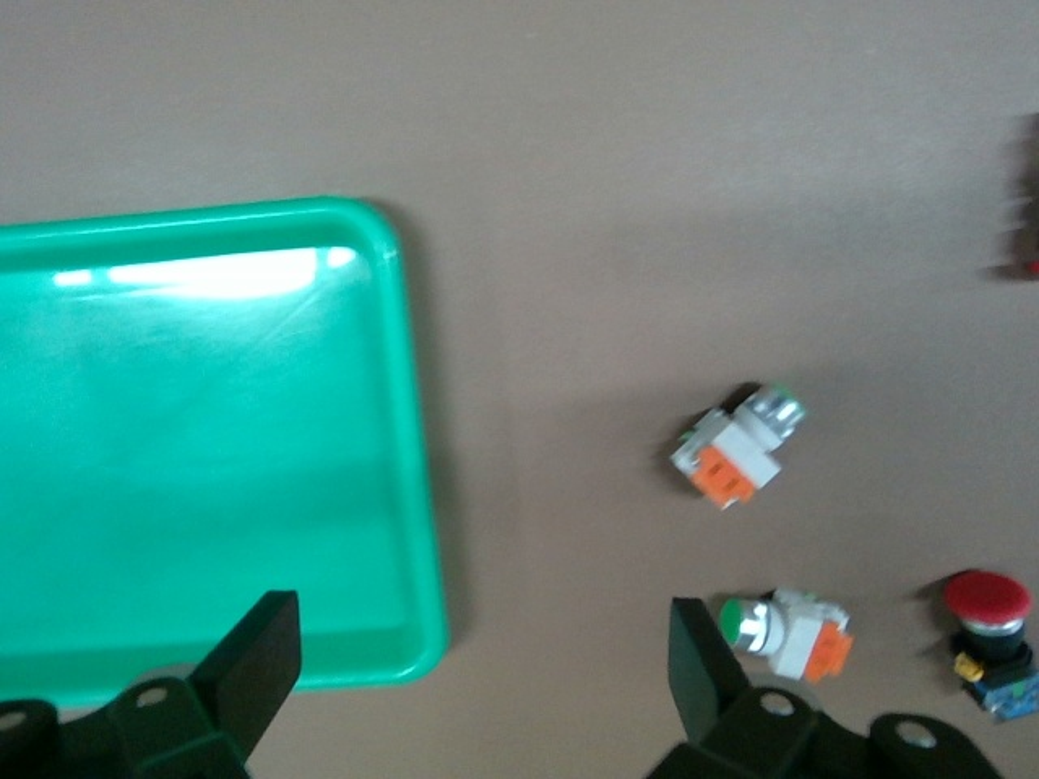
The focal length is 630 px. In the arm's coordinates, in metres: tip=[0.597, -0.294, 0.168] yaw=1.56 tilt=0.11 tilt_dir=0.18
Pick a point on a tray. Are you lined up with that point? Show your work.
Tray: pixel (164, 455)
Going straight down, the gripper lands at: (498, 451)
Gap right in the image: about -0.176 m
Gap up in the image: about 0.002 m
Image right, in the arm's axes = (cos(yaw), sin(yaw)) = (cos(1.56), sin(1.56)) = (0.011, 1.000)
Image up, in the arm's axes = (-sin(yaw), cos(yaw)) = (-1.000, 0.011)
Move = gap right * image right + gap up * image up = -0.176 * (0.011, 1.000) + 0.002 * (-1.000, 0.011) = (-0.004, -0.176) m
New position = tip + move = (0.597, -0.294) + (-0.004, -0.176) = (0.593, -0.470) m
Distance to move = sqrt((-0.004)^2 + (-0.176)^2) = 0.176 m
Lined up (within 0.02 m)? 0.176 >= 0.02, so no
